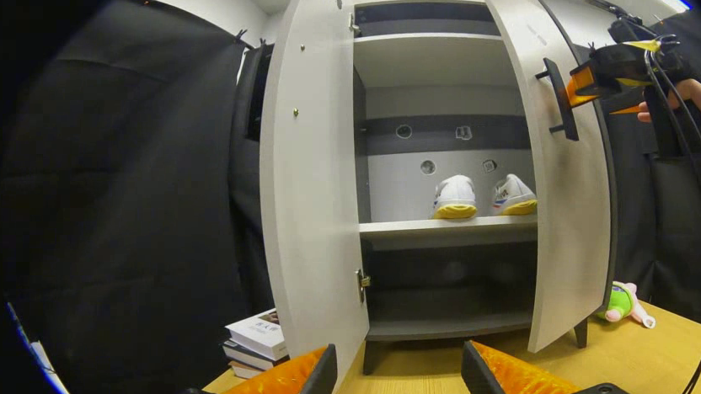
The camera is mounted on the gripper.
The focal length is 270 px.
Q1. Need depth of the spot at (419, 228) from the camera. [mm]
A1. It's 397 mm away.

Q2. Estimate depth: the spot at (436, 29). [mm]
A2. That's 558 mm.

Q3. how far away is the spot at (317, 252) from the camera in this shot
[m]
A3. About 0.266 m.

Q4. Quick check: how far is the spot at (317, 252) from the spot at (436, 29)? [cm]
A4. They're about 68.6 cm apart.

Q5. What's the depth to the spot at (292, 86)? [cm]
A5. It's about 23.4 cm away.

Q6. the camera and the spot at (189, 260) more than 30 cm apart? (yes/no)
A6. Yes.

